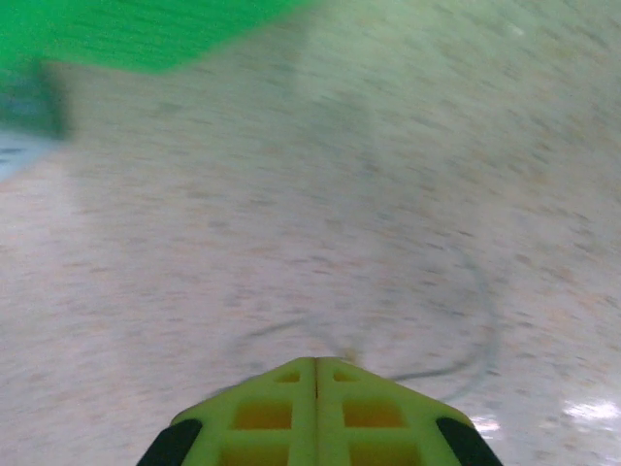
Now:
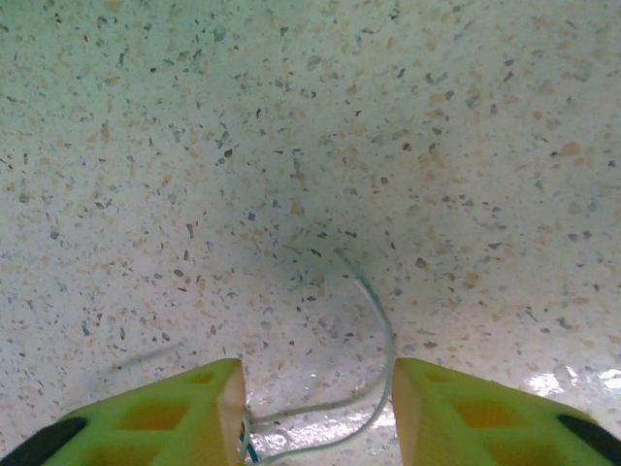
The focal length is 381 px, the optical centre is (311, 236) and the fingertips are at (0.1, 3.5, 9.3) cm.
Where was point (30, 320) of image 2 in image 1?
[187, 292]
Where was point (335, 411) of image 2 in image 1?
[438, 377]
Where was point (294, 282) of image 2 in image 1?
[416, 270]
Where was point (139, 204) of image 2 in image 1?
[293, 203]
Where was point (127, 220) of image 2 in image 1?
[281, 215]
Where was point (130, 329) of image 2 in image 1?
[271, 303]
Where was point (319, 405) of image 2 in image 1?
[425, 372]
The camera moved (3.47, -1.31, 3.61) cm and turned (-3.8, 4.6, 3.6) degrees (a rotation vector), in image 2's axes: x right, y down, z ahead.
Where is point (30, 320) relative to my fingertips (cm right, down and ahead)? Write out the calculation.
In image 1: (187, 292)
Lens distortion: small
Corrected for the turn = (187, 292) rotated by (3.8, -4.6, -3.6) degrees = (156, 276)
Disparity in x = 156 − 30 = 126 px
Pixels from centre = 156 − 311 = -155 px
Depth = (focal length × move right − pixels from centre × move ahead) ÷ disparity = (381 × 3.47 − (-155) × 3.61) ÷ 126 = (1322.07 − (-559.55)) ÷ 126 = 1881.62 ÷ 126 = 14.9 cm
Right of the camera ≈ -11.2 cm
Down from the camera ≈ 3.3 cm
Offset = (right, down, depth) − fingertips = (-11.2, 3.3, 14.9) − (0.1, 3.5, 9.3) = (-11.3, -0.2, 5.6) cm
Between the fingers? no
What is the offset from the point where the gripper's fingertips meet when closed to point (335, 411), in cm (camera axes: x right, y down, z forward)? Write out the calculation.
In image 1: (438, 377)
Lens distortion: small
Corrected for the turn = (438, 377) rotated by (3.8, -4.6, -3.6) degrees = (410, 339)
Disparity in x = 410 − 335 = 75 px
Pixels from centre = 410 − 311 = 99 px
Depth = (focal length × move right − pixels from centre × move ahead) ÷ disparity = (381 × 3.47 − 99 × 3.61) ÷ 75 = (1322.07 − 357.39) ÷ 75 = 964.68 ÷ 75 = 12.9 cm
Right of the camera = (x − centre x) × depth ÷ focal length = (335 − 311) × 12.9 ÷ 381 = 0.8 cm
Down from the camera = (y − centre y) × depth ÷ focal length = (411 − 236) × 12.9 ÷ 381 = 5.9 cm
Offset = (right, down, depth) − fingertips = (0.8, 5.9, 12.9) − (0.1, 3.5, 9.3) = (0.7, 2.4, 3.6) cm
Between the fingers? no
